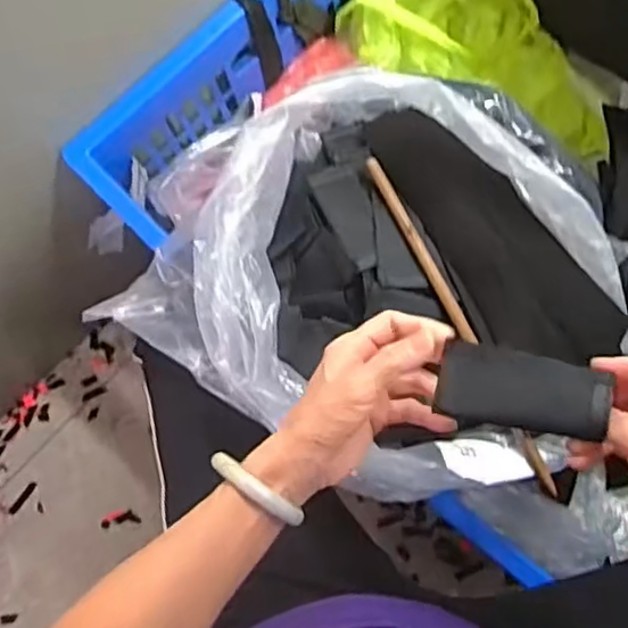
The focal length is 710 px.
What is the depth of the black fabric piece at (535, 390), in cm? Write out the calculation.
Opposite edges: (437, 374), (613, 402)
Actual size ≈ 11.1 cm
Size in the image = sqrt((613 - 437)^2 + (402 - 374)^2) = 178 px
Depth = focal length * actual size / size in the image = 710 * 11.1 / 178 = 44.3 cm
